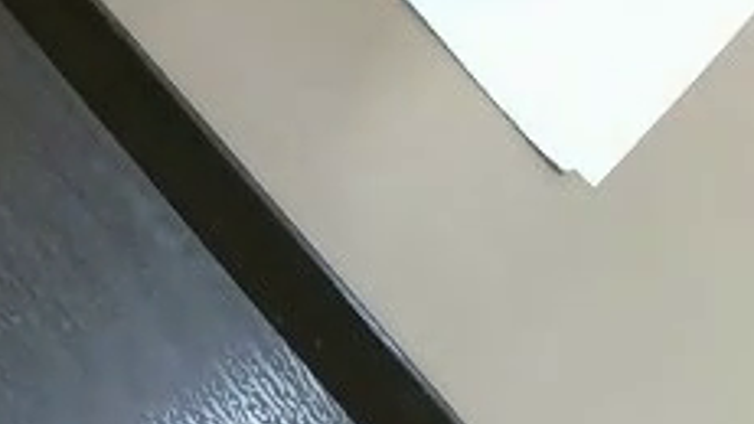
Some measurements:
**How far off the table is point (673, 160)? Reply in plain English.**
It's 0.0 cm up.

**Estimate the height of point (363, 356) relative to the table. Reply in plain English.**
It's 2.0 cm up.

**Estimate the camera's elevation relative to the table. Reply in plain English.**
It's 37.3 cm up.

